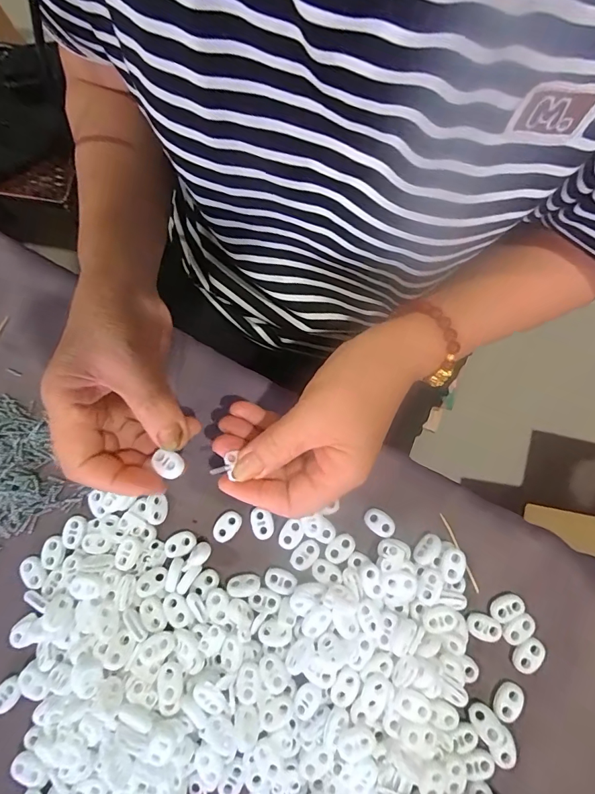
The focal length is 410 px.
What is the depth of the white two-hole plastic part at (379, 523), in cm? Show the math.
Endpoints: (365, 512), (393, 534)
Actual size ≈ 2.4 cm
Size in pixels = √((393 − 365)² + (534 − 512)²) = 36 px
Distance = focal length × actual size / size in pixels = 410 × 2.4 / 36 = 27.3 cm
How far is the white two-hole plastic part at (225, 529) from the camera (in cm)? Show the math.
Endpoints: (237, 513), (216, 541)
Actual size ≈ 2.5 cm
Size in pixels = √((237 − 216)² + (541 − 513)²) = 35 px
Distance = focal length × actual size / size in pixels = 410 × 2.5 / 35 = 29.3 cm
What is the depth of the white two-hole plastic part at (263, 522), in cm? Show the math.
Endpoints: (262, 510), (262, 540)
Actual size ≈ 2.2 cm
Size in pixels = 540 − 510 = 30 px
Distance = focal length × actual size / size in pixels = 410 × 2.2 / 30 = 30.1 cm
